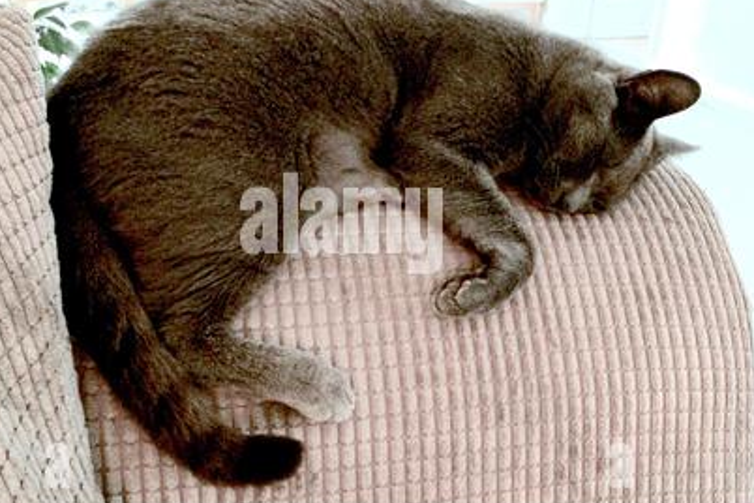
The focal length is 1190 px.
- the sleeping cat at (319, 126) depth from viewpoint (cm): 79.6
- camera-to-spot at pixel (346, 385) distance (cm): 72.0
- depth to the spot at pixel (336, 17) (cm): 82.8
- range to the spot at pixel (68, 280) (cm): 70.5
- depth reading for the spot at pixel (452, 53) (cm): 84.7
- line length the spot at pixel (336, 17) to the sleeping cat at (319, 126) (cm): 8.6
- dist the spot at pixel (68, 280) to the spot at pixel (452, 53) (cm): 32.2
